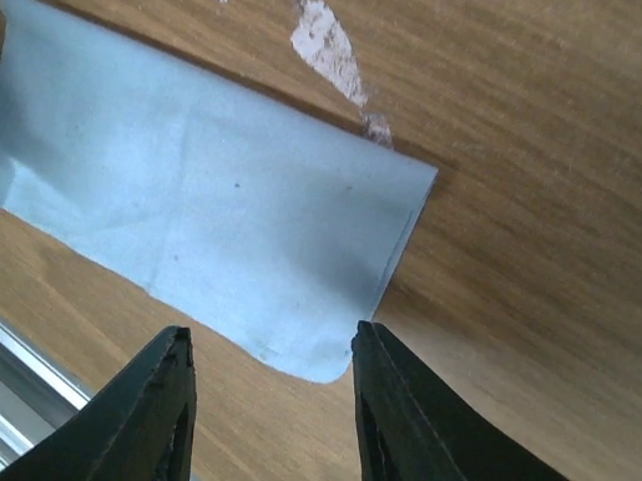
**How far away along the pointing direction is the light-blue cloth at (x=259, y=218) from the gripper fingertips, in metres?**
0.044

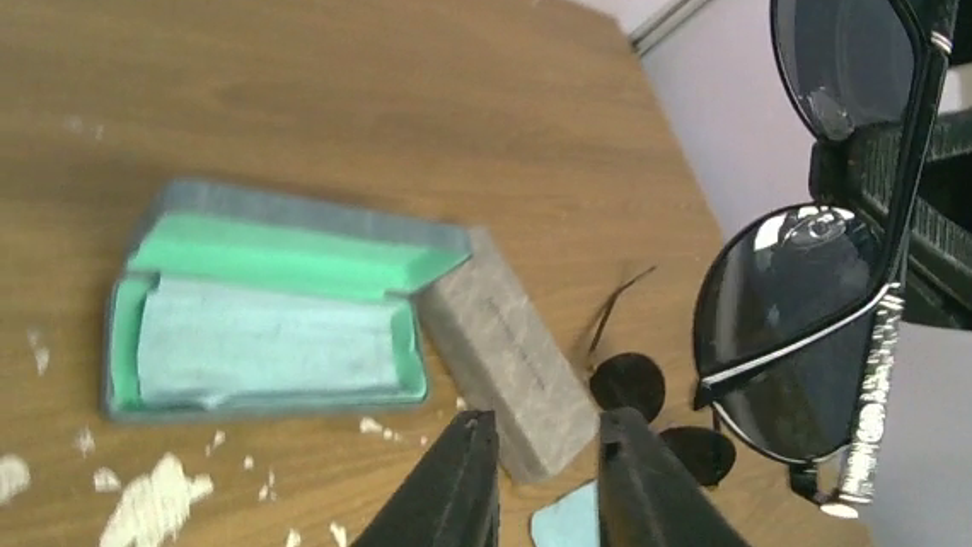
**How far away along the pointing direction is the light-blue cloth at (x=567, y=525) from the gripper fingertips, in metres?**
0.226

